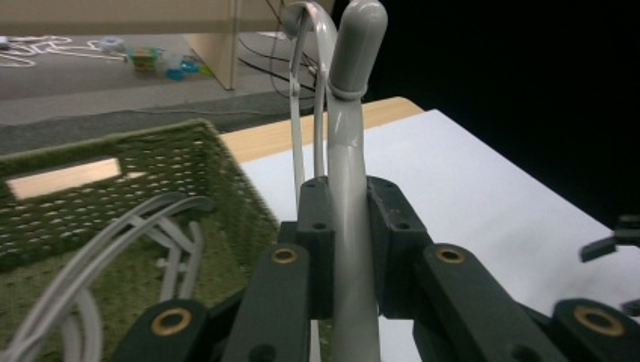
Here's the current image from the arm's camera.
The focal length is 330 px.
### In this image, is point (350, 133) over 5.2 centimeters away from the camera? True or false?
true

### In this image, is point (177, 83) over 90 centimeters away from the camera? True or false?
true

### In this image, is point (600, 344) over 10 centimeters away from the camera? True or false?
false

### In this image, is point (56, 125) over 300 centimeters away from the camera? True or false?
false

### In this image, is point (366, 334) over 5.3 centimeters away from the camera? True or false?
true

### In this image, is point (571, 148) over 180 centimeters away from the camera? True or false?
false

